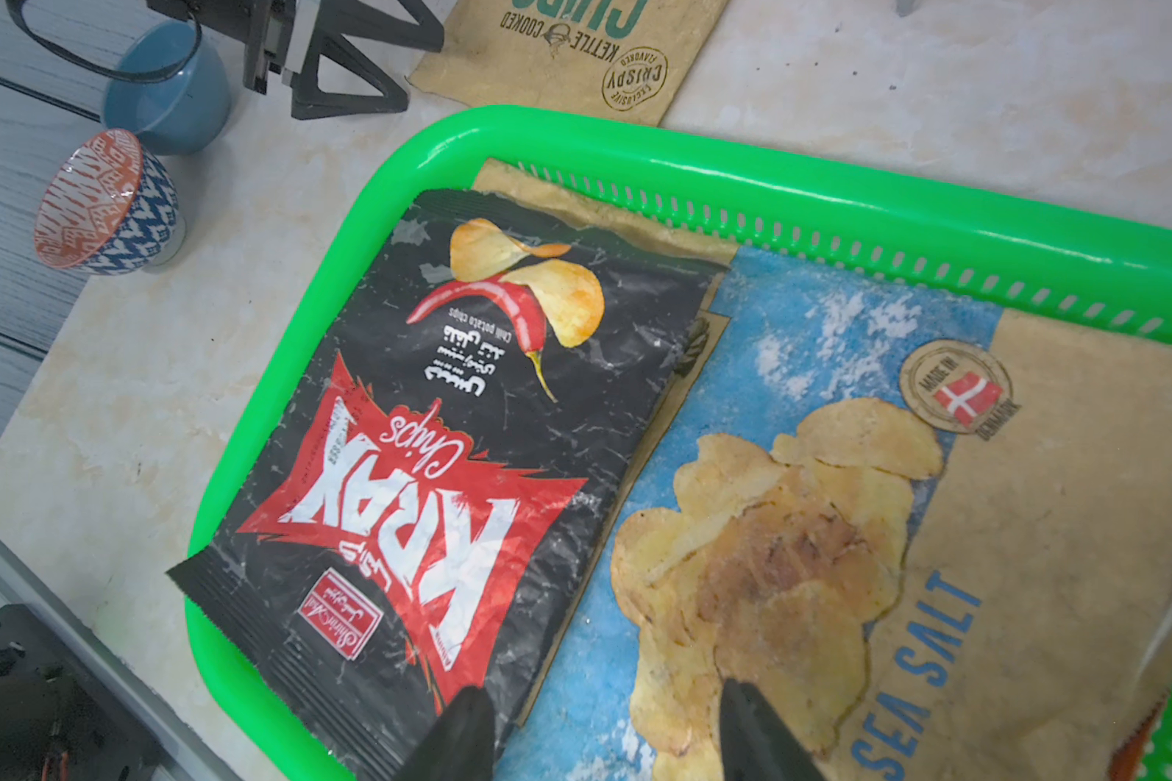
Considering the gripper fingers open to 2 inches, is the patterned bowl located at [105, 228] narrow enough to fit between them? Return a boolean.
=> false
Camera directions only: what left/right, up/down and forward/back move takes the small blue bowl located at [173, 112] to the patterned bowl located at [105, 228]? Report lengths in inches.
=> left 1.9; down 3.6; back 0.3
